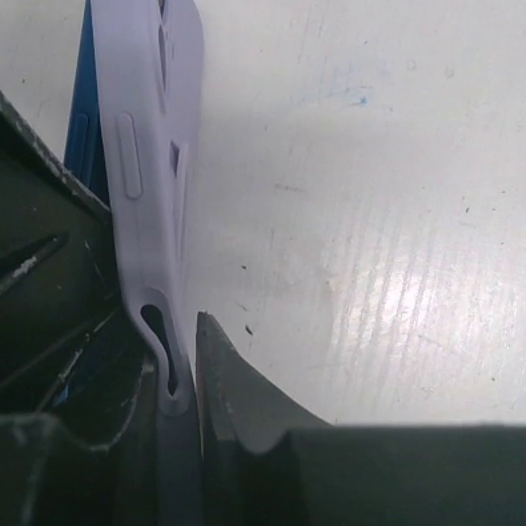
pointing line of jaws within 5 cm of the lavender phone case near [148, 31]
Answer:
No.
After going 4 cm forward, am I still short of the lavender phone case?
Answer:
No.
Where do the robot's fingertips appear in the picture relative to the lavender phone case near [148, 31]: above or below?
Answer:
Below.
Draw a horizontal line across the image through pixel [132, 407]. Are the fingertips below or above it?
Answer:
Above.
